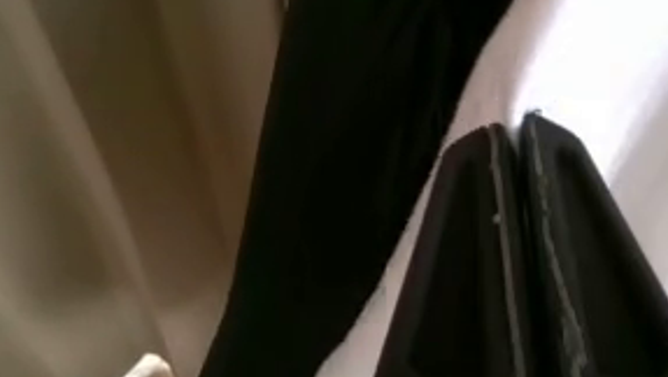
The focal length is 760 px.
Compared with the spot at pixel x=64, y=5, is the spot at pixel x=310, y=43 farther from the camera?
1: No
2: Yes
1: No
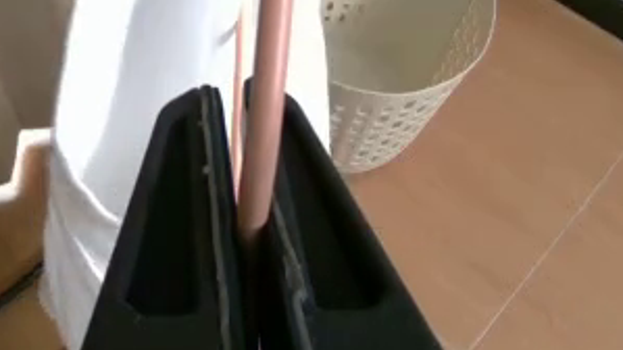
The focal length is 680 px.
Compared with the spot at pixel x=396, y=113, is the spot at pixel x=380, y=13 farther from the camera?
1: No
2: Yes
2: Yes
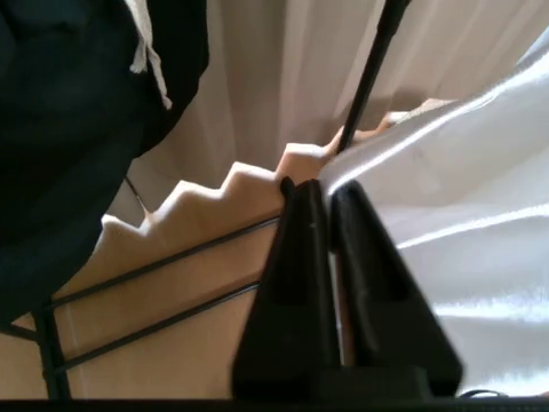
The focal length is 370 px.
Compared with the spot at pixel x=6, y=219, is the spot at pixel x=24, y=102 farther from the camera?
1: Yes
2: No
2: No
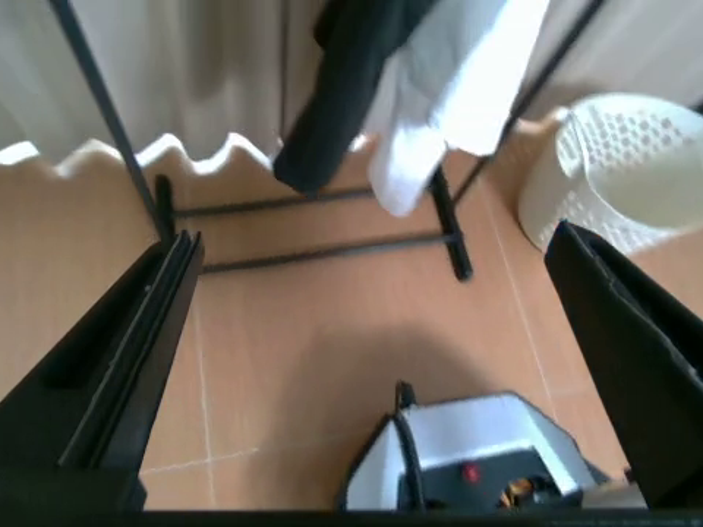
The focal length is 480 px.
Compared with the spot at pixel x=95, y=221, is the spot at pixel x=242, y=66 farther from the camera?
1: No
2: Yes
1: No
